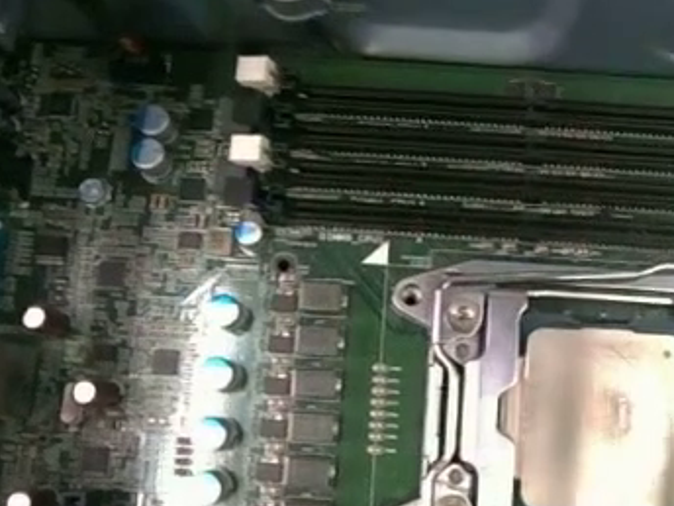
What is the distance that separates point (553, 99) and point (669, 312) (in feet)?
0.201

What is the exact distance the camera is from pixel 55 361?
0.195m

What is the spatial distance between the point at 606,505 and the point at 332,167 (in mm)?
104

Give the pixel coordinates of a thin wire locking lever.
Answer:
(577, 275)

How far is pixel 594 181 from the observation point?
0.631 ft

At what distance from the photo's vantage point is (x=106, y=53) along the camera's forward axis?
0.697ft

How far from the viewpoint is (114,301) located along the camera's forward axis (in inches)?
7.77

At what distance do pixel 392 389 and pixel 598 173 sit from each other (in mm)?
75

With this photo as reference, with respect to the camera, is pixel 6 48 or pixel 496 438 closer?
pixel 496 438

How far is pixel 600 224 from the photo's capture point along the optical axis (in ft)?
0.624

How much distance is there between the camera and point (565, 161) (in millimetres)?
194

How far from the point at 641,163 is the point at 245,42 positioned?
107 mm

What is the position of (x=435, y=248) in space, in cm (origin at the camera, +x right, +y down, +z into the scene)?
(2.5, -0.1, 19.4)

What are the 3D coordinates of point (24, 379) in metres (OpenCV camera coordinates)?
(-0.074, 0.030, 0.191)

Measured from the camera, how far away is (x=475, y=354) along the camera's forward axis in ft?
0.600

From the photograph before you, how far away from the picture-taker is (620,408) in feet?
0.571

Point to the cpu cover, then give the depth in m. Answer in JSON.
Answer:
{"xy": [469, 393], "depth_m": 0.180}

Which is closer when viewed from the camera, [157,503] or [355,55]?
[157,503]
